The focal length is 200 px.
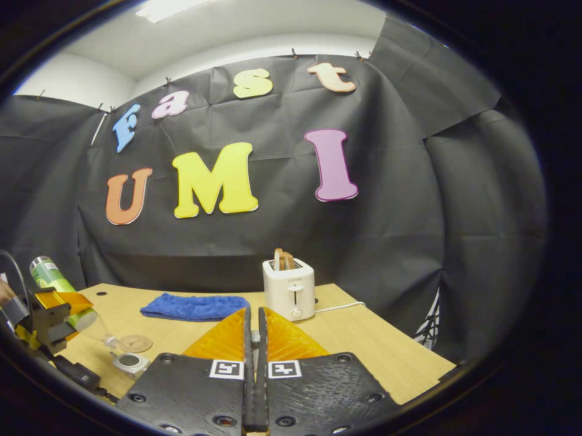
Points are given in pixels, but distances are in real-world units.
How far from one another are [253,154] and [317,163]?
258mm

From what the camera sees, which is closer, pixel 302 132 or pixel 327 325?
pixel 327 325

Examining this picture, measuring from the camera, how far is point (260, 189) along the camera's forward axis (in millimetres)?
718

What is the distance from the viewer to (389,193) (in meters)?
0.666

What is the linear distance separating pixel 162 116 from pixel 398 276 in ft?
4.738

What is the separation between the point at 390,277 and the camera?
0.665 metres

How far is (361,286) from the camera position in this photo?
69.2 centimetres

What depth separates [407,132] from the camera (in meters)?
0.636

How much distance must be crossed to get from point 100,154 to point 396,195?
162.8 centimetres

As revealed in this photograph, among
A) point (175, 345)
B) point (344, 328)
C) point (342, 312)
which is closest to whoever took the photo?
point (175, 345)

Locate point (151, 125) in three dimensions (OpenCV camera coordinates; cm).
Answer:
(-74.1, -60.3, 75.6)

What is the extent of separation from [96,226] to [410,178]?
4.903 ft

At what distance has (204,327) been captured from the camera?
0.423m

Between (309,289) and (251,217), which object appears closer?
(309,289)

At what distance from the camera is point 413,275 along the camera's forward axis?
0.635 meters

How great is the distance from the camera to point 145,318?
0.402 meters

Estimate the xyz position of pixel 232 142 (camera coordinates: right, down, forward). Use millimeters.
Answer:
(-237, -369, 747)

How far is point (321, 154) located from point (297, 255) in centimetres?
43.9

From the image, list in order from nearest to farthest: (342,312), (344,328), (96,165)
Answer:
(344,328), (342,312), (96,165)

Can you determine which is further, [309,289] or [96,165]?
[96,165]

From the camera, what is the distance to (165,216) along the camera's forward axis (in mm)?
694

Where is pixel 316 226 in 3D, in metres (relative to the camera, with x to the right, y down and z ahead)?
(0.095, 0.033, 0.705)

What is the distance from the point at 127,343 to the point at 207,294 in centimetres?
42.5
